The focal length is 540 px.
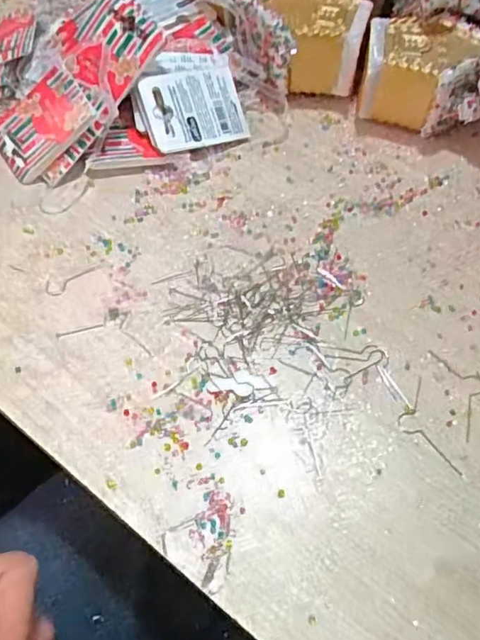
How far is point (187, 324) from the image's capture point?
0.256 m

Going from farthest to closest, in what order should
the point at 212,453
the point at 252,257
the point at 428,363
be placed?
1. the point at 252,257
2. the point at 428,363
3. the point at 212,453

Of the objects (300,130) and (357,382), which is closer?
(357,382)

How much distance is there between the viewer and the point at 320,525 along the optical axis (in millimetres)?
212

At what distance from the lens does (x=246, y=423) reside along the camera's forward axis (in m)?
0.232

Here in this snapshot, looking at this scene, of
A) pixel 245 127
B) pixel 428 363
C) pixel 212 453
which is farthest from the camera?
pixel 245 127

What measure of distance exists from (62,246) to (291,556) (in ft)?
0.602

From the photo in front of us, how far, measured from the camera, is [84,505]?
29.9 centimetres

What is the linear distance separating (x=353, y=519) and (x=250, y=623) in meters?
0.053

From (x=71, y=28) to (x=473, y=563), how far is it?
1.114 ft

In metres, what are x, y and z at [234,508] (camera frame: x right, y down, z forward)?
(-0.002, 0.074, 0.214)

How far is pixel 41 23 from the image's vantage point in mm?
334

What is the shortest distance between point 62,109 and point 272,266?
0.146 meters

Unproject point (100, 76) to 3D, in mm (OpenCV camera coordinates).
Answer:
(-76, -132, 292)

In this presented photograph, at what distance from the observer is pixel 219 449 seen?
226 millimetres

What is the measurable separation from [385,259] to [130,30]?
191 mm

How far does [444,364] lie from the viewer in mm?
248

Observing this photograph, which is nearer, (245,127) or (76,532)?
(76,532)

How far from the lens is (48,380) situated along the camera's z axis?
24.2 cm

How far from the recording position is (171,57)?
1.066 ft

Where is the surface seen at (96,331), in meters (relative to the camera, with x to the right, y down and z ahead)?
(-0.067, 0.005, 0.255)

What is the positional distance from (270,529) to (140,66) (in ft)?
0.809
